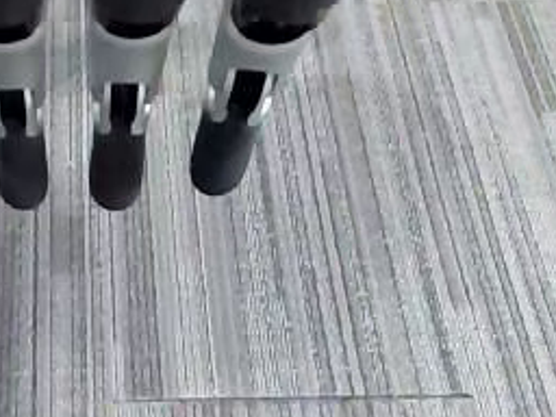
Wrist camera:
Which one is deeper in the image, the point at column 235, row 329 or the point at column 485, row 77?
point at column 485, row 77
What is the depth value of the point at column 274, row 177? (in cm)
65.3
How far is the point at column 233, row 359 from me, looking through this camera? (in cm)
53.7
Taking the point at column 1, row 281 as the reference, how far behind it is the point at column 396, row 35 in depth? (in cm)
23.9
